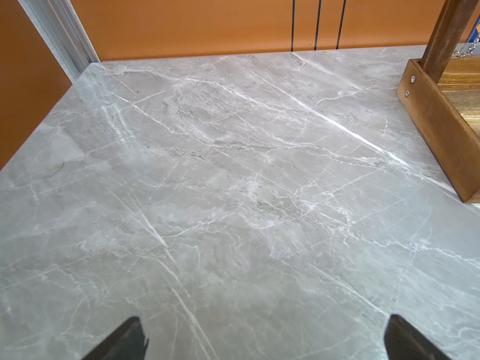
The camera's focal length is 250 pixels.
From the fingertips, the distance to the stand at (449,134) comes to 0.216 meters.
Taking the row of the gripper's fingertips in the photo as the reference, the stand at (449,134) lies above it.
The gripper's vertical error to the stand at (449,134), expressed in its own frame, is 0.030 meters up.
